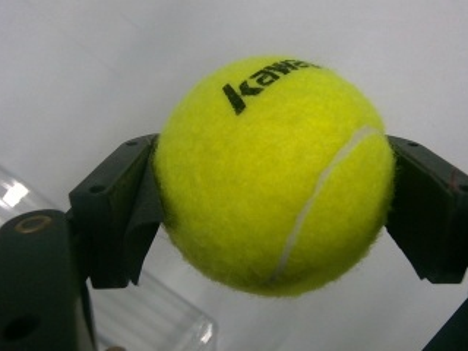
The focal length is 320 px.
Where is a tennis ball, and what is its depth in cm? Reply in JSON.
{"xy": [274, 160], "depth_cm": 6.0}
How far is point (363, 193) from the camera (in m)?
0.07
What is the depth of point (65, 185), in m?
0.20
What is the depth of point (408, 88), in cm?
20.7
